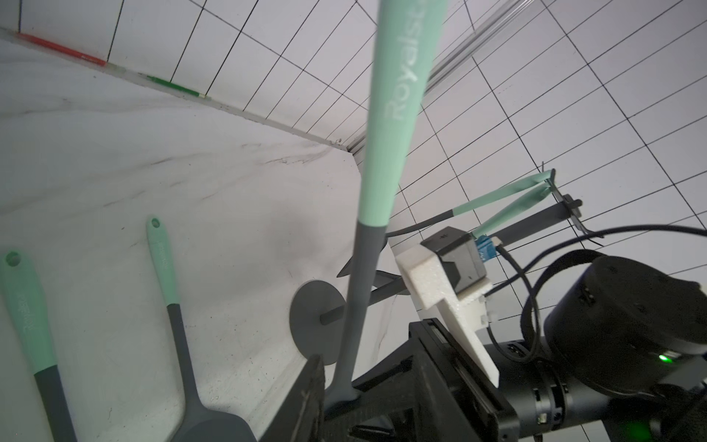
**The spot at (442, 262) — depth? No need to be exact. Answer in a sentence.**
The image puts the spot at (442, 262) at a depth of 14 cm.

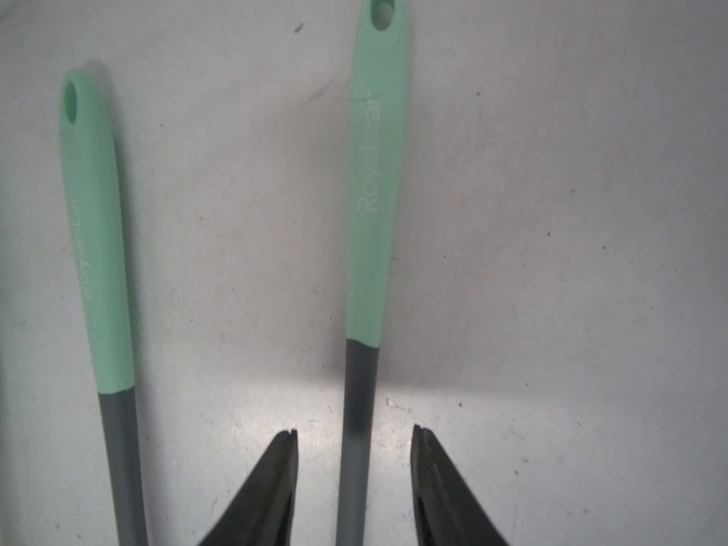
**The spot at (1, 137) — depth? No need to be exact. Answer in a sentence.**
The image puts the spot at (1, 137) at a depth of 11 cm.

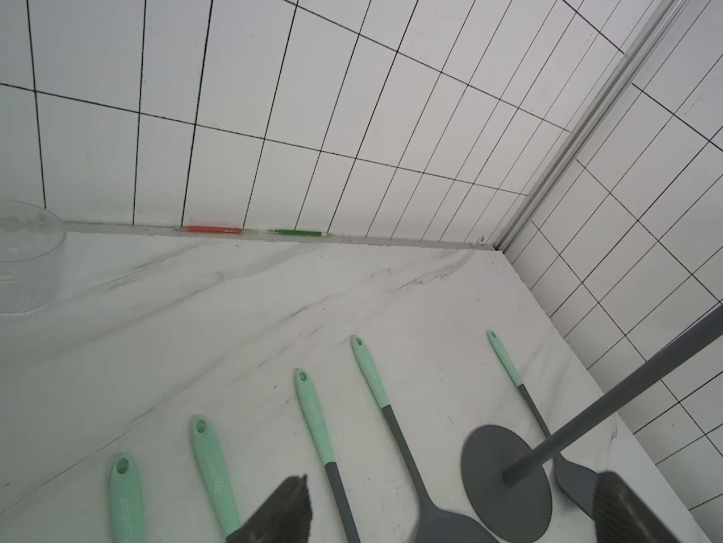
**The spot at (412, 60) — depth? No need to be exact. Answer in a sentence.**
The image puts the spot at (412, 60) at a depth of 54 cm.

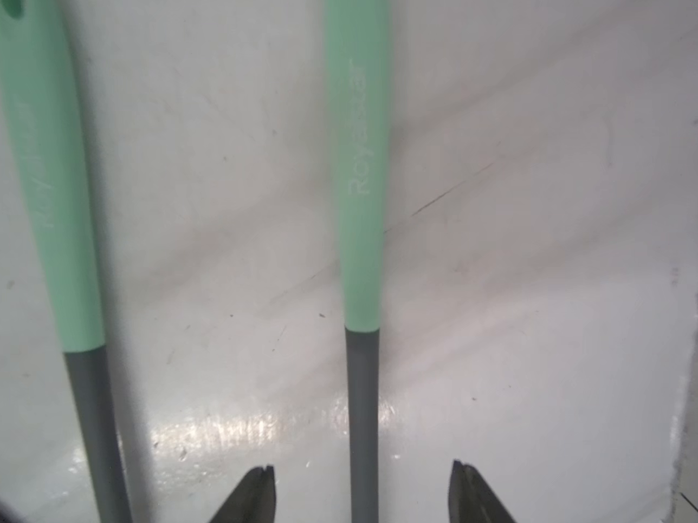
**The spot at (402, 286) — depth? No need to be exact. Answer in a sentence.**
The image puts the spot at (402, 286) at a depth of 13 cm.

